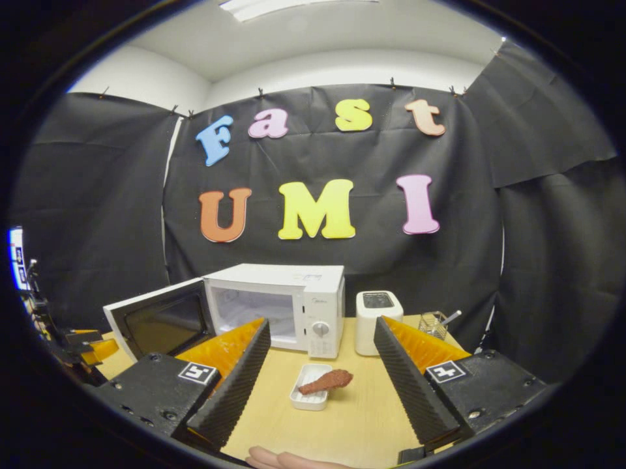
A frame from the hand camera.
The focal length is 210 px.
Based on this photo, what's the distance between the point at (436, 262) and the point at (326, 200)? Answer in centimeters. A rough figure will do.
60 centimeters.
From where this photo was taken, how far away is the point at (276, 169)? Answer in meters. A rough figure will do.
1.01 meters.
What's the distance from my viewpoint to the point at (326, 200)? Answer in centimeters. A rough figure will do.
96 centimeters.
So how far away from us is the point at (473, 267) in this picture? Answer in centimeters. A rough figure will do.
75 centimeters.
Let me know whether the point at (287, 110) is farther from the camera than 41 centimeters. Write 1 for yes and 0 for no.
1
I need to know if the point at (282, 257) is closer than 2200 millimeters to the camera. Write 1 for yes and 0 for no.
1
